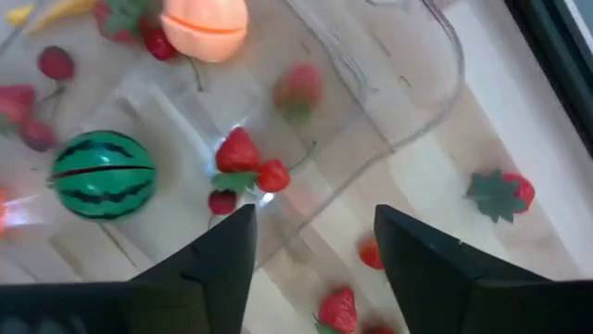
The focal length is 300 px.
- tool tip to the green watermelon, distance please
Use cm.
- 15 cm.
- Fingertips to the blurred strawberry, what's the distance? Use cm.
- 15 cm.
